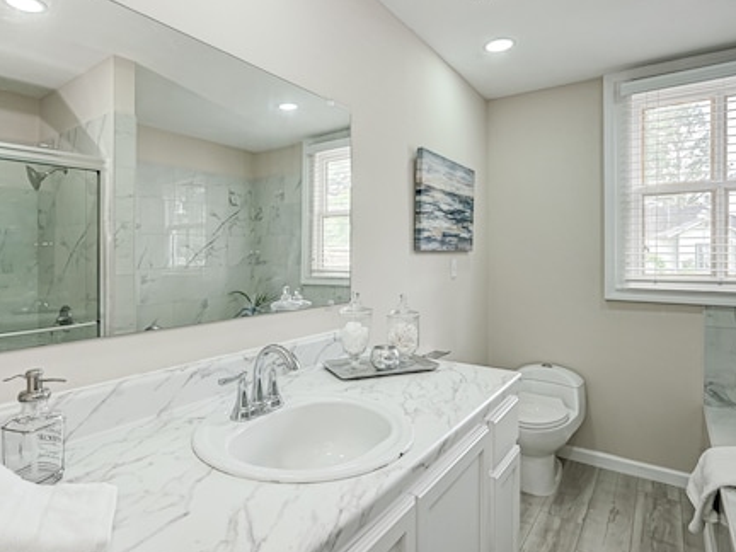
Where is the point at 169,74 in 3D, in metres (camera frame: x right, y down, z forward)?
(-0.51, -0.52, 1.09)

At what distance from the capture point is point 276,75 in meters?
1.36

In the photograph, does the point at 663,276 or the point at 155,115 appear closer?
the point at 155,115

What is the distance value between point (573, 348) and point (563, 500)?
875mm

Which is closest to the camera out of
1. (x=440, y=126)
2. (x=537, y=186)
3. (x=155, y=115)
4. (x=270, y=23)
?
(x=155, y=115)

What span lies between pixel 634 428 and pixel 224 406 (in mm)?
2559

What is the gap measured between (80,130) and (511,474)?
5.09 ft

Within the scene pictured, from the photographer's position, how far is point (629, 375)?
2.75 meters

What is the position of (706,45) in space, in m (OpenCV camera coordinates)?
(1.75, -1.21, 2.34)

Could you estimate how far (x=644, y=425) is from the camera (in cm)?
273

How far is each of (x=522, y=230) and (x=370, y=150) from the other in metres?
1.58

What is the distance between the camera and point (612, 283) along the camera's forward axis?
2.72 metres

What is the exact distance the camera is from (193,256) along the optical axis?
1166 mm

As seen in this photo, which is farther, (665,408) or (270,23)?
(665,408)

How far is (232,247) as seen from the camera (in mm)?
1274

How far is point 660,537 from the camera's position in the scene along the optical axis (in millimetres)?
2192

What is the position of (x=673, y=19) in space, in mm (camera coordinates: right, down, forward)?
(1414, -1197, 2069)

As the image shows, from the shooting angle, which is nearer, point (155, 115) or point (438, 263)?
point (155, 115)

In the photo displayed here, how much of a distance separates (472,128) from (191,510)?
2.68 m

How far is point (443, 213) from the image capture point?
2.38 metres

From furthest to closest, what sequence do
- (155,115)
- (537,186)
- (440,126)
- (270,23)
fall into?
(537,186) → (440,126) → (270,23) → (155,115)

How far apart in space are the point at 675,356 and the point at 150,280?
2.74 metres

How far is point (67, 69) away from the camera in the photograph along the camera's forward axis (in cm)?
89
